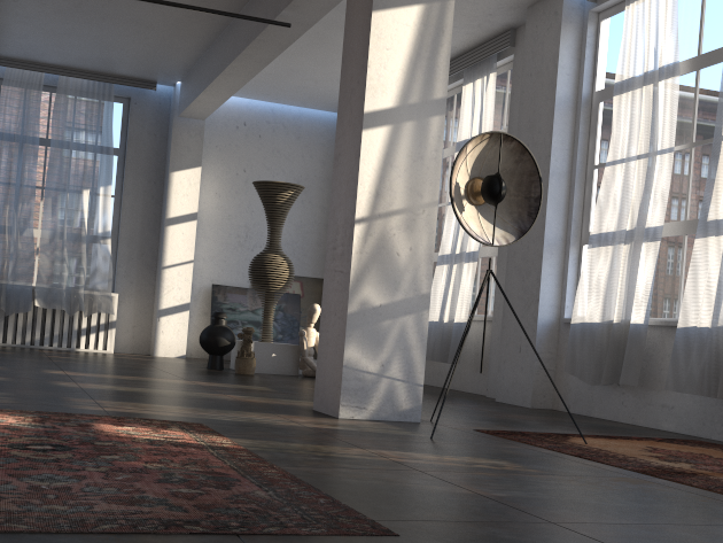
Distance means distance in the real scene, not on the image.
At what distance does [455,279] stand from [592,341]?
9.91 ft

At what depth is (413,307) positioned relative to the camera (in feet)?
22.4

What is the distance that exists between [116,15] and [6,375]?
17.3 ft

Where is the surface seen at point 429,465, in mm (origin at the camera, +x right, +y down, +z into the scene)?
(307, 869, 4516)

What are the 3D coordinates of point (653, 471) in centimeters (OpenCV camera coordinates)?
(144, 99, 497)

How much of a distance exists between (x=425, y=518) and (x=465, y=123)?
367 inches

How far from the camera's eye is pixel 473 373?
11.4 metres

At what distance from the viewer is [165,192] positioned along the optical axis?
1494 cm

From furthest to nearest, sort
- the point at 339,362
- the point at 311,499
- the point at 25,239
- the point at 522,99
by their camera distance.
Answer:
the point at 25,239 → the point at 522,99 → the point at 339,362 → the point at 311,499

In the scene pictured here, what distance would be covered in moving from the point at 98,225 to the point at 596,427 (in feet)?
29.4

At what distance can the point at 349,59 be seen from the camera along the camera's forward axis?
7158 millimetres

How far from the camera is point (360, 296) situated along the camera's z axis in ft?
22.0

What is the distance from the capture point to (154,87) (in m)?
14.9

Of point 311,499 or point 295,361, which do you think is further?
point 295,361

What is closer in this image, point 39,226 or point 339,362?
point 339,362

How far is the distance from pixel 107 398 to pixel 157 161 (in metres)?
8.94

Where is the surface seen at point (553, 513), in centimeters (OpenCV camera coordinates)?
(66, 83, 346)

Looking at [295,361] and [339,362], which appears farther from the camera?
[295,361]

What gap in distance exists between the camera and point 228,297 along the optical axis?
15318mm

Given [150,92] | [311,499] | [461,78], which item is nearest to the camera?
[311,499]

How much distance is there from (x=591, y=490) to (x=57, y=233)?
1150 centimetres

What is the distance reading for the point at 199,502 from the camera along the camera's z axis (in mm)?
3099

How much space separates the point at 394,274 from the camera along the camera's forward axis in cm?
680
